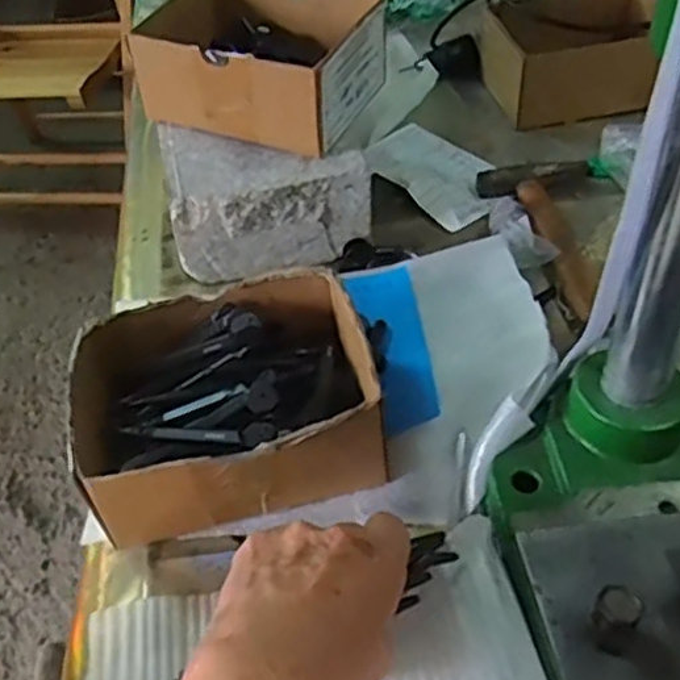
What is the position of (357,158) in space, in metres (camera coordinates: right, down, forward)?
(0.012, -0.126, 0.562)

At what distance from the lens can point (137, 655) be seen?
0.407 metres

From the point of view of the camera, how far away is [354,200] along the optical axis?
57.7cm

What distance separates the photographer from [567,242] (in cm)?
59.5

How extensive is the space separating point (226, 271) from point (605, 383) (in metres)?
0.276

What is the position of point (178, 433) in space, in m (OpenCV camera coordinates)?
(-0.089, 0.051, 0.450)

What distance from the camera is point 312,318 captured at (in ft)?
1.704

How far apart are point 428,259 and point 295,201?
100mm

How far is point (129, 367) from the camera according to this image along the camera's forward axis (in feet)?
1.576

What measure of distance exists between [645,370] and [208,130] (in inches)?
13.73

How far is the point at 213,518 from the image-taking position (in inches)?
17.66

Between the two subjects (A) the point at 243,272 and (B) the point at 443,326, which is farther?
(A) the point at 243,272

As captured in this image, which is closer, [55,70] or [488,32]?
[488,32]

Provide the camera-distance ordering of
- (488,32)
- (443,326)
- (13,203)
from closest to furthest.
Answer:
(443,326), (488,32), (13,203)

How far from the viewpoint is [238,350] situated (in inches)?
18.68

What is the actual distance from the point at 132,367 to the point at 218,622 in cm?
20.0

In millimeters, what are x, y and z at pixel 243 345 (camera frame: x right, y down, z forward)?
(-56, 3, 476)

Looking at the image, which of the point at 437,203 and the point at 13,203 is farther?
the point at 13,203

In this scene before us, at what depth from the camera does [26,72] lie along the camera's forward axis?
1377 millimetres

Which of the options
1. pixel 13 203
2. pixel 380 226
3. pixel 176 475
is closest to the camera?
pixel 176 475

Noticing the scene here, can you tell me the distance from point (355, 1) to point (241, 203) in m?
0.179

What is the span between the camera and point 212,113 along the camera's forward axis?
1.913 ft

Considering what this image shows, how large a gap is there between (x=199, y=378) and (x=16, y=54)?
1.202 meters
